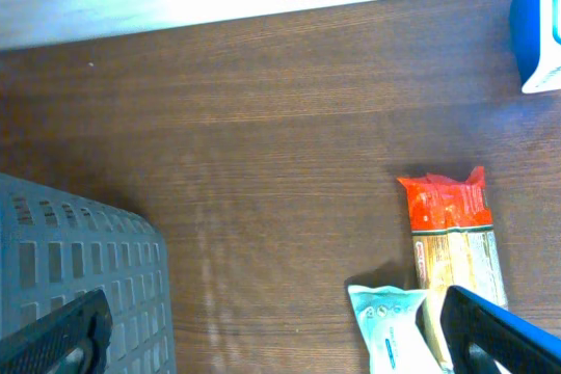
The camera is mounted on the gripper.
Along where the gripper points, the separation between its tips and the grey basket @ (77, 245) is 14.4 cm.
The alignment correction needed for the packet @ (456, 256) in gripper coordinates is 18.4 cm right and 14.3 cm down.
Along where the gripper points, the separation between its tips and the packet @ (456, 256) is 21.0 cm.
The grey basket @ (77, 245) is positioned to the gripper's left.
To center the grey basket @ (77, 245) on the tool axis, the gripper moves 15.7 cm left and 8.3 cm down.
